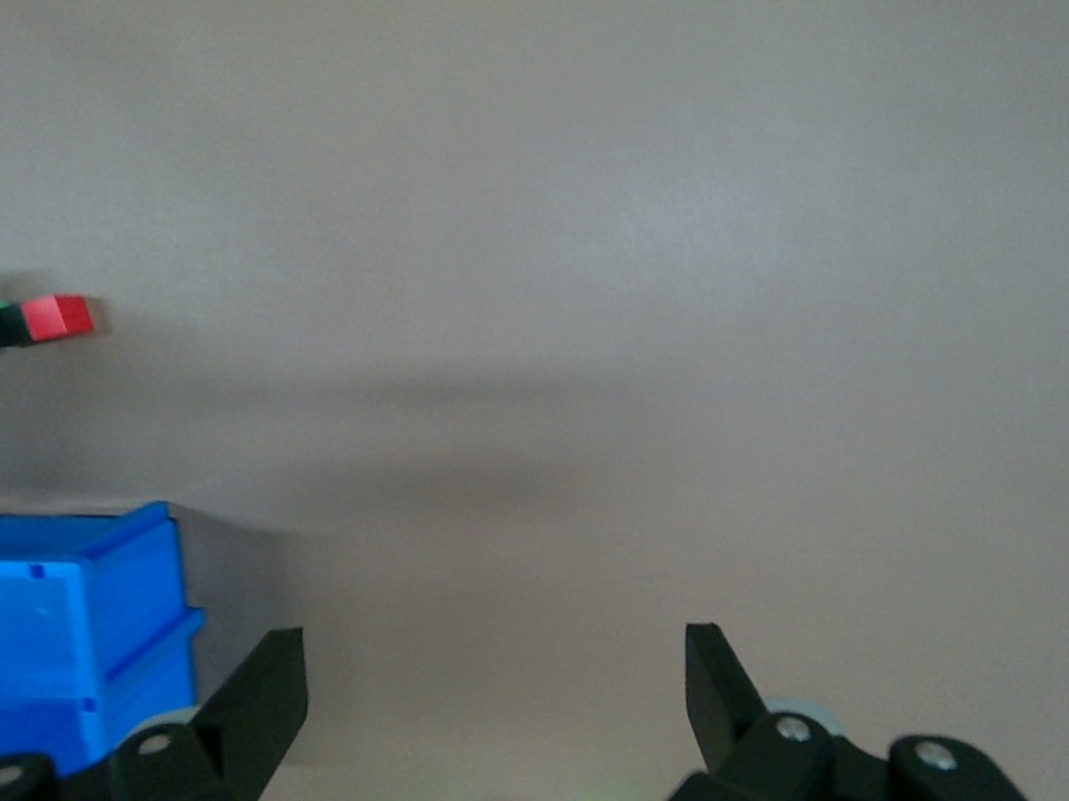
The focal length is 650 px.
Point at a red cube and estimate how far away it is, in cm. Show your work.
Pixel: (65, 316)
Opposite edges: (53, 296), (61, 335)
Apparent size = sqrt((61 - 53)**2 + (335 - 296)**2) = 40 px
Real size ~ 3.5 cm
Depth = focal length * real size / apparent size = 650 * 3.5 / 40 = 56.9 cm
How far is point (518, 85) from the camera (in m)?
0.553
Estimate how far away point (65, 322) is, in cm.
58.2
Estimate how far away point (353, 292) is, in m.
0.598
